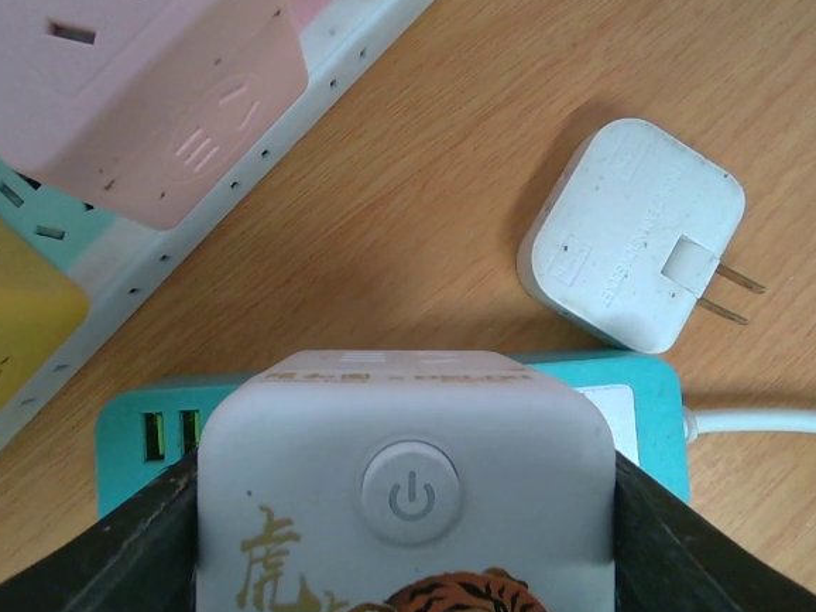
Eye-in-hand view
Which side would I find the white adapter seen at (624,245) on relative to my fingers, left or right?
For the white adapter seen at (624,245), it's right.

Is the yellow cube seen at (21,308) less than 60 mm away from the gripper tips or not?
no

In the eye-in-hand camera, how far vertically is the white adapter seen at (624,245) from the gripper's approach line? Roughly is fine.
Move 9 mm up.

How far ahead of the fingertips is the white adapter seen at (624,245), measured along the gripper's pointing direction? Roughly is fine.
Still 87 mm.

